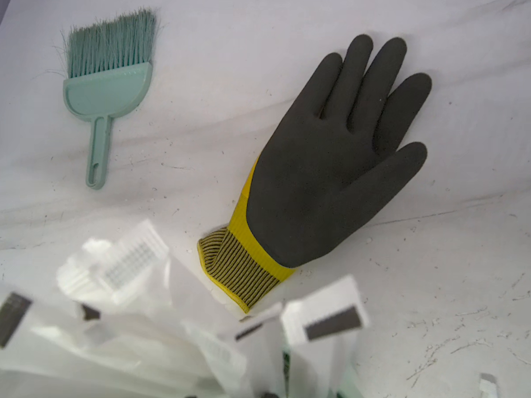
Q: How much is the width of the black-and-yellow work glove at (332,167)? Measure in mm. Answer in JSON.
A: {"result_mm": 106}
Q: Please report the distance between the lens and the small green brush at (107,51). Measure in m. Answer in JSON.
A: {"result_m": 0.352}
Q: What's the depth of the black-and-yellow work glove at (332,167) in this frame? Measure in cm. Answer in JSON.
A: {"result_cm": 24.4}
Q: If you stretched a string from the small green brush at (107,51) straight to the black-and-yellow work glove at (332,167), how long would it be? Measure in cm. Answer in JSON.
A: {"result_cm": 29.5}
